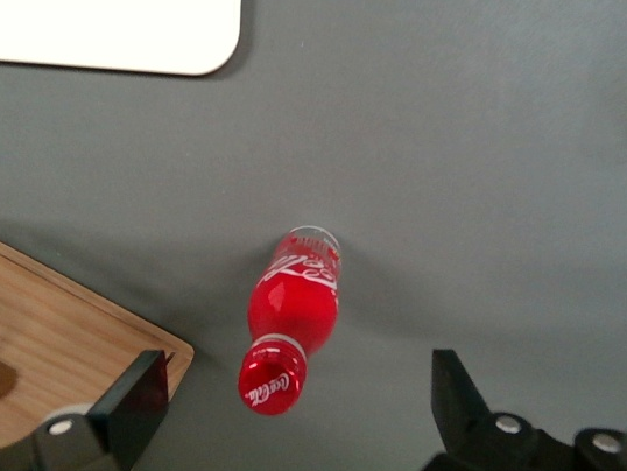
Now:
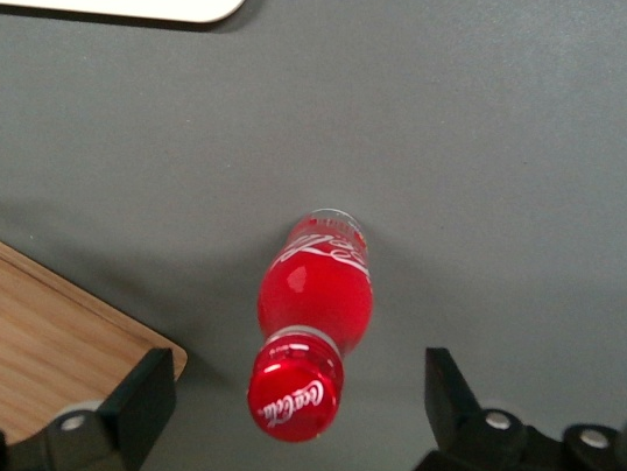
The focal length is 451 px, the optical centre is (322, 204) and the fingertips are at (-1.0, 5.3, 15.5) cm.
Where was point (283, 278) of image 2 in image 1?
[266, 294]
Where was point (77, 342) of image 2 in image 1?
[102, 342]
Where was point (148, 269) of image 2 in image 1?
[158, 279]
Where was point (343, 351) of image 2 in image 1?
[307, 352]
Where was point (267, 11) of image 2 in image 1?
[253, 62]
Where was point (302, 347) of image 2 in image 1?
[275, 350]
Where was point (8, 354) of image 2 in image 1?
[51, 355]
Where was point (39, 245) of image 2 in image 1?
[65, 261]
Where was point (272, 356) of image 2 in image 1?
[254, 356]
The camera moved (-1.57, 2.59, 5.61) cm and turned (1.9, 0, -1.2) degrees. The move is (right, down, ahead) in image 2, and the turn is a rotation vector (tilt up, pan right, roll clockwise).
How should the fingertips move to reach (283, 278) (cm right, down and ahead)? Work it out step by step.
In image 1: (266, 294)
Lens distortion: small
With the camera's turn undone = (266, 294) rotated by (-1.9, 0, 1.2) degrees = (264, 308)
Shift in y = 308 − 278 = 30 px
Pixels from centre = 308 − 204 = 104 px
Depth = (focal length × move down − pixels from centre × move ahead) ÷ shift = (451 × 2.59 − 104 × 5.61) ÷ 30 = (1168.09 − 583.44) ÷ 30 = 584.65 ÷ 30 = 19.5 cm
Right of the camera = (x − centre x) × depth ÷ focal length = (283 − 322) × 19.5 ÷ 451 = -1.7 cm
Down from the camera = (y − centre y) × depth ÷ focal length = (278 − 204) × 19.5 ÷ 451 = 3.2 cm
From the fingertips = (right, down, depth) − fingertips = (-1.7, 3.2, 19.5) − (-1.0, 5.3, 15.5) = (-0.7, -2.1, 4.0) cm
Between the fingers? no
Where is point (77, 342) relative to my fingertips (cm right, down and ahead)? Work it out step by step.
In image 1: (102, 342)
Lens distortion: small
With the camera's turn undone = (102, 342) rotated by (-1.9, 0, 1.2) degrees = (97, 354)
Shift in x = 97 − 77 = 20 px
Pixels from centre = 97 − 322 = -225 px
Depth = (focal length × move right − pixels from centre × move ahead) ÷ shift = (451 × (-1.57) − (-225) × 5.61) ÷ 20 = (-708.07 − (-1262.25)) ÷ 20 = 554.18 ÷ 20 = 27.7 cm
Right of the camera ≈ -15.3 cm
Down from the camera ≈ 8.5 cm
From the fingertips = (right, down, depth) − fingertips = (-15.3, 8.5, 27.7) − (-1.0, 5.3, 15.5) = (-14.3, 3.2, 12.2) cm
Between the fingers? no
